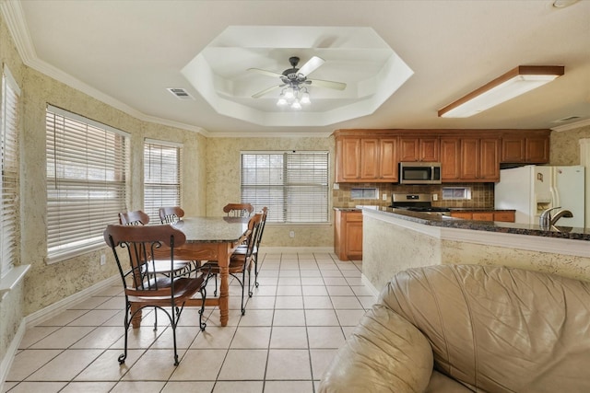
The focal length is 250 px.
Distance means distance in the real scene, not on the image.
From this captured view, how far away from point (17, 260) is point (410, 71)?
151 inches

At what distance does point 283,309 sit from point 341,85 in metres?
2.53

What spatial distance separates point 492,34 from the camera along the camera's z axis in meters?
1.80

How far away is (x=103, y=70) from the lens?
2.42m

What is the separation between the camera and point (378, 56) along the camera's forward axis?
2.89 m

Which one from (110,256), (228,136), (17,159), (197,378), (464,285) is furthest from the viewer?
(228,136)

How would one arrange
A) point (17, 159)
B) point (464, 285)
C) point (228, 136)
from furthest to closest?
point (228, 136) → point (17, 159) → point (464, 285)

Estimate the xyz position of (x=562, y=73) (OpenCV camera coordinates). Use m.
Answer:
(2.40, -1.11, 2.24)

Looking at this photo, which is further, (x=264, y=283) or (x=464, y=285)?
(x=264, y=283)

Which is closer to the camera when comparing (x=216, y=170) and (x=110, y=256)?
(x=110, y=256)

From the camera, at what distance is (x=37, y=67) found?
7.50ft

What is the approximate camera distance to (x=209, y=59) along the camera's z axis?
9.73 feet

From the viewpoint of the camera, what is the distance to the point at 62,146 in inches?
102

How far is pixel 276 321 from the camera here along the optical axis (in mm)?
2303

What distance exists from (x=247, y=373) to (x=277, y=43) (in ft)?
8.54

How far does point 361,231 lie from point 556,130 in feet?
12.4

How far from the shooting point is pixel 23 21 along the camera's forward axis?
1.75 meters

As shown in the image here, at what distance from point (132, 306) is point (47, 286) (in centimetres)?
99

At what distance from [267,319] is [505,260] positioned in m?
1.89

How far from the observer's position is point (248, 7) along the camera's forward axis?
1.59 meters

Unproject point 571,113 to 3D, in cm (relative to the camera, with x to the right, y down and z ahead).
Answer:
(391, -117, 354)

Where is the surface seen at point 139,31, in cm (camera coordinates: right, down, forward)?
(-115, -122, 185)

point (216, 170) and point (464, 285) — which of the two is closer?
point (464, 285)
